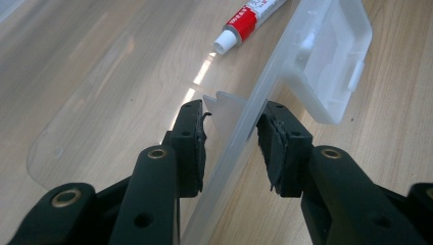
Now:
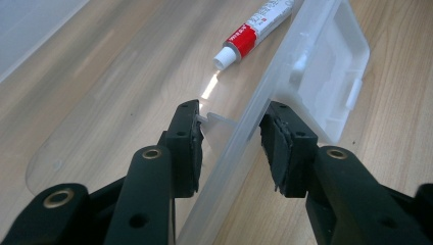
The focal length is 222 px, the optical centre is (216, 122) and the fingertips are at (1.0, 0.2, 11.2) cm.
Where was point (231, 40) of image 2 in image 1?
[231, 23]
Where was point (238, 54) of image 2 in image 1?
[239, 38]
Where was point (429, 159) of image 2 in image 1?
[423, 132]
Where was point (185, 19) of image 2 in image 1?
[180, 2]
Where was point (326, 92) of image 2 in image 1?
[329, 74]
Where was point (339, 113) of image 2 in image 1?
[341, 95]
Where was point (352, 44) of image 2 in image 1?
[355, 27]
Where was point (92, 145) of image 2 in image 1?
[93, 132]
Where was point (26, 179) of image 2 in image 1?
[27, 167]
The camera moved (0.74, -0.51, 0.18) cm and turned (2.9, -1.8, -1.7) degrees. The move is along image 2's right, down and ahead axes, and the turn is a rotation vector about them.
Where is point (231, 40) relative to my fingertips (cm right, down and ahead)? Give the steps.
Match in image 1: (231, 23)
Lens distortion: small
With the camera's turn undone = (231, 23) rotated by (-2.9, 1.8, 1.7) degrees = (240, 37)
Parallax in x = 240 - 231 = 9 px, too small to triangulate
Depth by eye ≈ 19.1 cm
Right of the camera = (x - centre x) * depth / focal length = (231 - 216) * 19.1 / 222 = 1.3 cm
Down from the camera = (y - centre y) * depth / focal length = (40 - 122) * 19.1 / 222 = -7.1 cm
From the fingertips = (right, down, depth) - fingertips = (1.3, -7.1, 19.1) - (1.0, 0.2, 11.2) = (0.3, -7.3, 7.9) cm
Between the fingers? no
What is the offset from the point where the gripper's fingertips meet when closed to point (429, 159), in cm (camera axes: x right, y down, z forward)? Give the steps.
Match in image 1: (423, 132)
Lens distortion: small
With the camera's turn undone = (423, 132) rotated by (-2.9, 1.8, 1.7) degrees = (437, 150)
Parallax in y = 150 - 159 = -9 px, too small to triangulate
Depth by eye ≈ 15.2 cm
Right of the camera = (x - centre x) * depth / focal length = (429 - 216) * 15.2 / 222 = 14.6 cm
Down from the camera = (y - centre y) * depth / focal length = (159 - 122) * 15.2 / 222 = 2.5 cm
From the fingertips = (right, down, depth) - fingertips = (14.6, 2.5, 15.2) - (1.0, 0.2, 11.2) = (13.6, 2.3, 4.0) cm
Between the fingers? no
